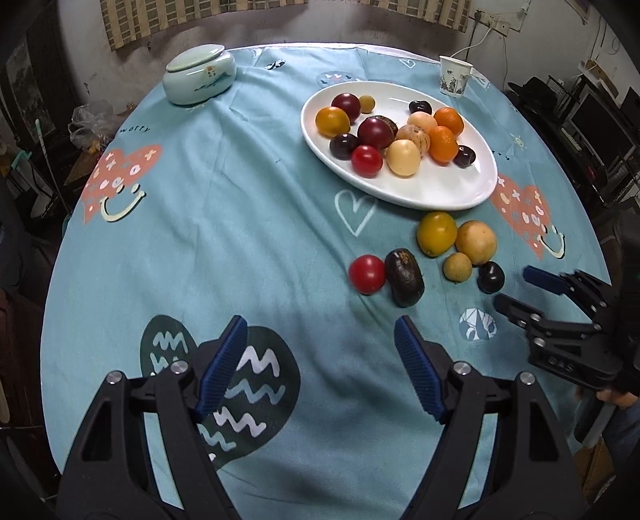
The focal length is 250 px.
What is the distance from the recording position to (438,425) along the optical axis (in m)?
0.148

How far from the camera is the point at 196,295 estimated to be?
0.188 m

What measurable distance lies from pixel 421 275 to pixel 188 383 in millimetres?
163

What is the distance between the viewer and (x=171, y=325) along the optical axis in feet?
0.570

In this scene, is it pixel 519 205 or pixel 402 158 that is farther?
pixel 519 205

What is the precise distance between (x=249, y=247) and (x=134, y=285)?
0.125 m

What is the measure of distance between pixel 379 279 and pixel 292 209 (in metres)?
0.106

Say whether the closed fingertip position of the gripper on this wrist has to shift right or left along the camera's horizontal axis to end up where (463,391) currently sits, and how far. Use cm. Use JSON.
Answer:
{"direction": "right", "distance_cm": 4.7}

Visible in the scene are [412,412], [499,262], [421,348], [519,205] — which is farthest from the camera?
[519,205]

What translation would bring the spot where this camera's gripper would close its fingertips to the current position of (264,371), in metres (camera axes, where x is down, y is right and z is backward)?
(0.053, -0.041, -0.036)

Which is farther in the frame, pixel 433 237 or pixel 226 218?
pixel 226 218

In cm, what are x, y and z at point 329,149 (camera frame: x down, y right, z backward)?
(-11.7, 1.1, -25.9)

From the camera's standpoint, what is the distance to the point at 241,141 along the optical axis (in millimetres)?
269

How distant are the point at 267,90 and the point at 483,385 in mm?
441

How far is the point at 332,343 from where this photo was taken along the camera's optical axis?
180 mm

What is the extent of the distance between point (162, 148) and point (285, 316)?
0.286m

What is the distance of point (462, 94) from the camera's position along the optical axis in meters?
0.372

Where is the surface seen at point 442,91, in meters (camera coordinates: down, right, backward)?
(-0.332, 0.251, -0.378)

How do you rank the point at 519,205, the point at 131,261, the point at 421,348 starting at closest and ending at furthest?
the point at 421,348 < the point at 131,261 < the point at 519,205

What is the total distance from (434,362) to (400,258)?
10.1cm

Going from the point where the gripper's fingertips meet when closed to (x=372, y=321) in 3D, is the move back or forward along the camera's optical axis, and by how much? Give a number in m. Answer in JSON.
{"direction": "forward", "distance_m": 0.058}

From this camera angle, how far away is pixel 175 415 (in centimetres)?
5.0

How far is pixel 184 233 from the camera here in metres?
0.214

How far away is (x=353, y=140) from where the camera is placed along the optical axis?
23.8 centimetres

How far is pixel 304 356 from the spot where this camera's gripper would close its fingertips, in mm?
62

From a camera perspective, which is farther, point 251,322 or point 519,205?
point 519,205

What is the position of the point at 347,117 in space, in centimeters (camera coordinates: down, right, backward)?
(-15.9, 3.2, -25.5)
